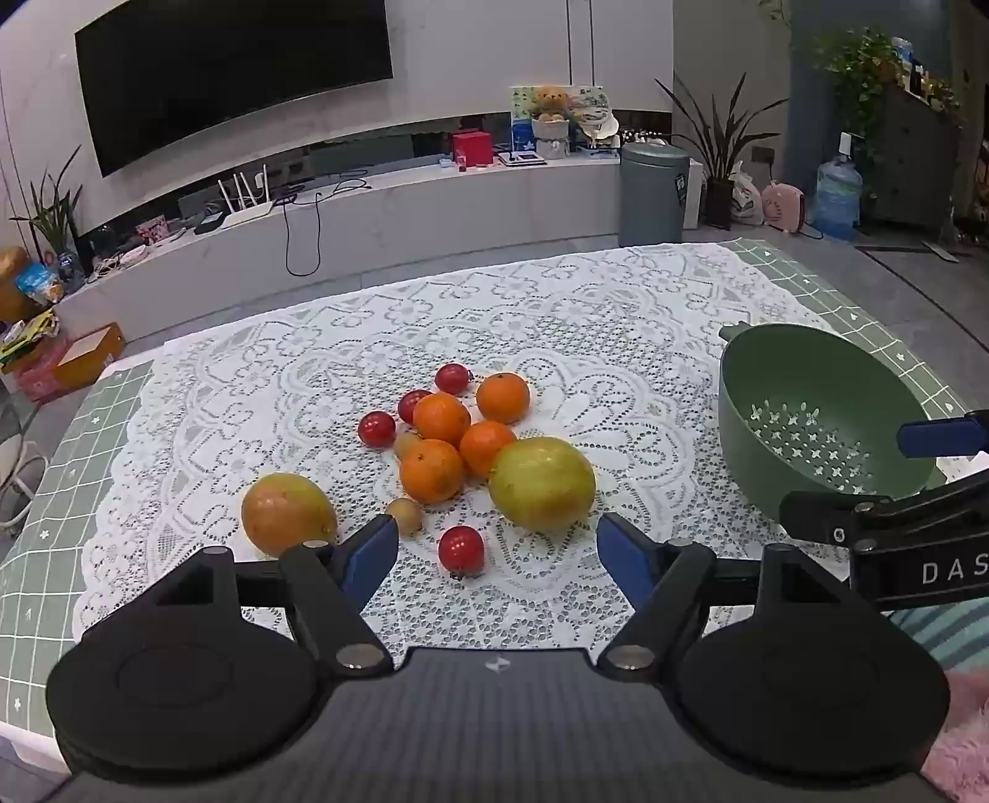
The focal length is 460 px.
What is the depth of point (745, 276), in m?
0.587
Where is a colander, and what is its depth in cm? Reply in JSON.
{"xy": [811, 414], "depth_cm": 36.7}
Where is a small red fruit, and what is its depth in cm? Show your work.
Pixel: (376, 427)
Edge pixels: (357, 429), (395, 429)
Apparent size = 395 - 357 = 38 px
Real size ≈ 3.2 cm
Distance = focal length * real size / apparent size = 460 * 3.2 / 38 = 38.7 cm
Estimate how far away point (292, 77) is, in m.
1.169
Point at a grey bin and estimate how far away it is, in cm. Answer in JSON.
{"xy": [654, 171], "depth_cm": 134.7}
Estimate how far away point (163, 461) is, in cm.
38.4
